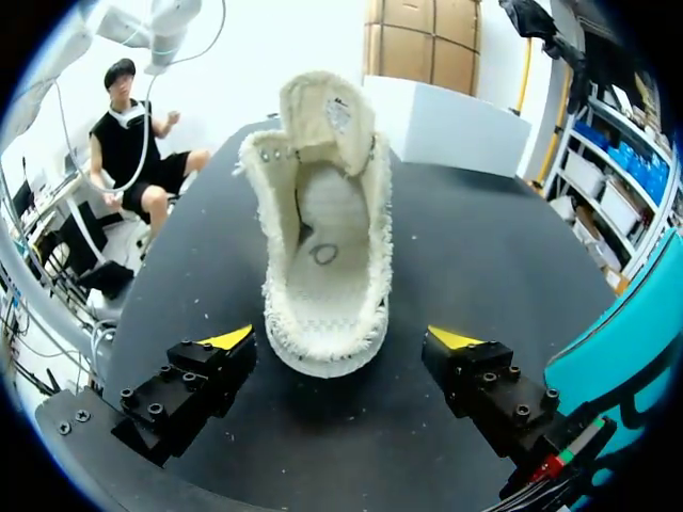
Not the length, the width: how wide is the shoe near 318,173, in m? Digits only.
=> 0.071
